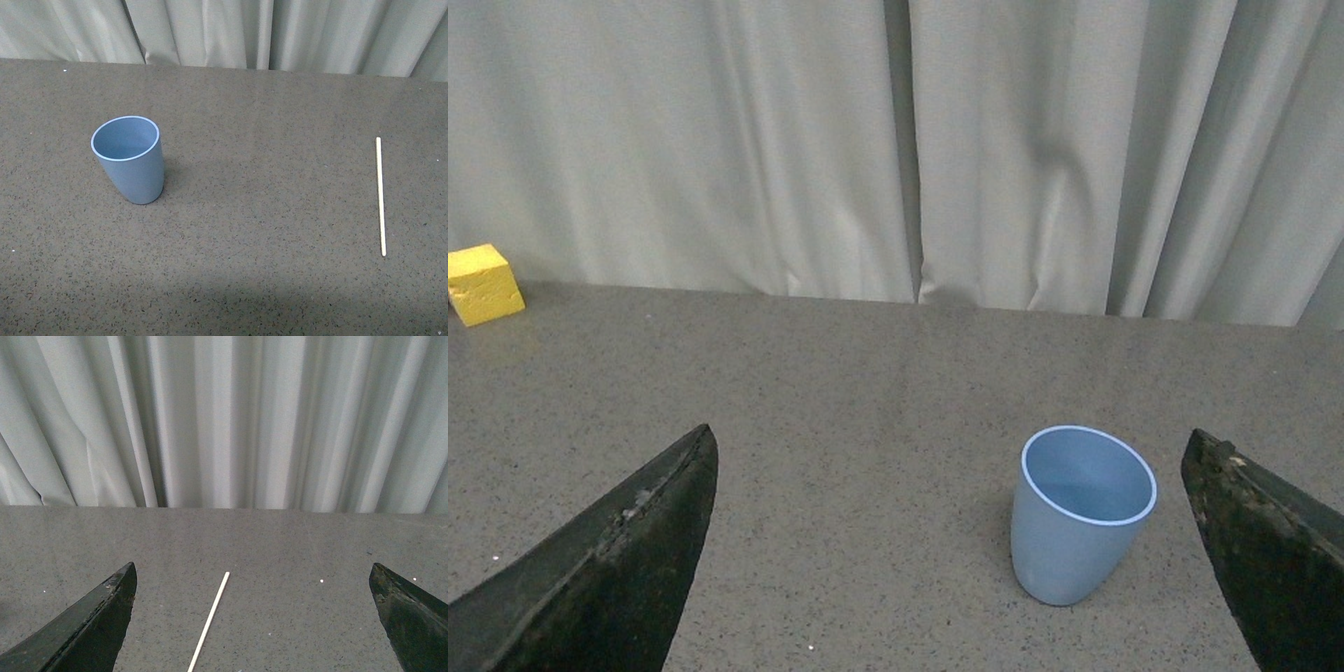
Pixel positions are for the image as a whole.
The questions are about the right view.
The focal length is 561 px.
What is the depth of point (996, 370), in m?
0.597
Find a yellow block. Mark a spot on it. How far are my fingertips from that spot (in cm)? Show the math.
Where the fingertips would meet: pixel (952, 445), depth ≈ 10.2 cm
Yellow block: pixel (483, 284), depth ≈ 59.5 cm
Ahead = object depth − fingertip depth = 59.5 − 10.2 = 49.3 cm
Right of the fingertips ≈ -45.2 cm
Down from the fingertips ≈ -8.2 cm
Total distance = √(ahead² + right² + down²) = √(49.3² + (-45.2)² + (-8.2)²) = 67.4 cm
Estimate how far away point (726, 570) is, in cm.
37.6
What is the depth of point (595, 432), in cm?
47.5
